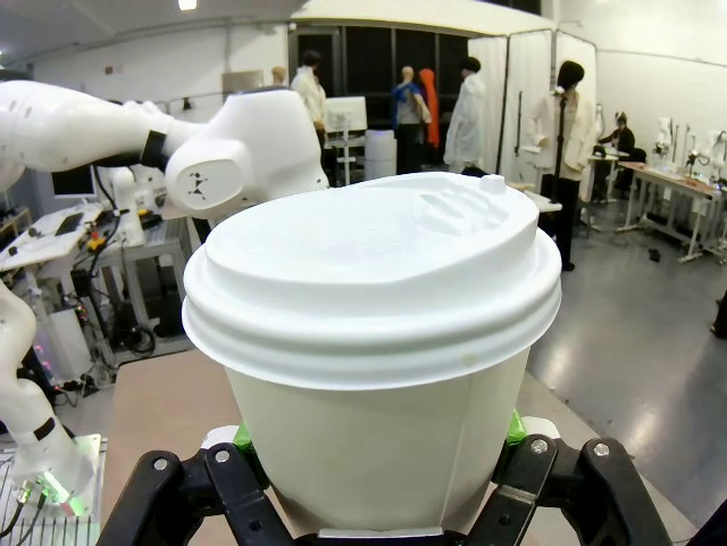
> Of the point at [633, 39] and the point at [212, 142], which is a longer way from the camera?
A) the point at [633, 39]
B) the point at [212, 142]
A) the point at [633, 39]
> Would you say the point at [340, 131] or the point at [223, 146] is farther from the camera?
A) the point at [340, 131]
B) the point at [223, 146]
A) the point at [340, 131]
> Is it the case that the point at [661, 110] lies farther from the camera than the point at [115, 463]?
A) No
B) Yes
B) Yes
> Can you tell how far the point at [365, 48] is from the camera?
A) 18.1 feet
B) 2.8 feet
C) 5.3 feet
D) 9.8 feet
A) 18.1 feet
> The point at [115, 463] is how far from the point at [340, 131]?
A) 66.0 feet
B) 15.8 feet
C) 32.3 feet
B) 15.8 feet
